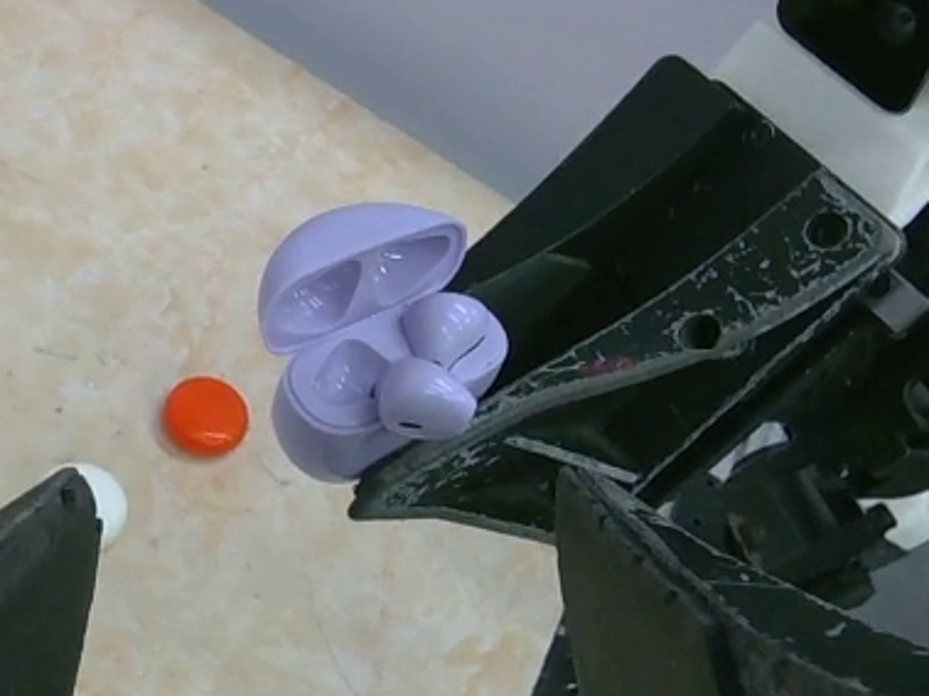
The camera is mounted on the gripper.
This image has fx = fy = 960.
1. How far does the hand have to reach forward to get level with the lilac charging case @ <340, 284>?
In the gripper's forward direction, the gap from the tips to the lilac charging case measures 0.043 m.
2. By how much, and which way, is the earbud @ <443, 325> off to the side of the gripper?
The off-center distance of the earbud @ <443, 325> from the gripper centerline is 0.021 m right.
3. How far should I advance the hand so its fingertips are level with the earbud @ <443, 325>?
To be level with the earbud @ <443, 325>, the gripper must still advance 0.038 m.
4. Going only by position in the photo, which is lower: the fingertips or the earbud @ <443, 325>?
In the photo, the fingertips appear lower than the earbud @ <443, 325>.
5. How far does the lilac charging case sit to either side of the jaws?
The off-center distance of the lilac charging case from the gripper centerline is 0.002 m right.
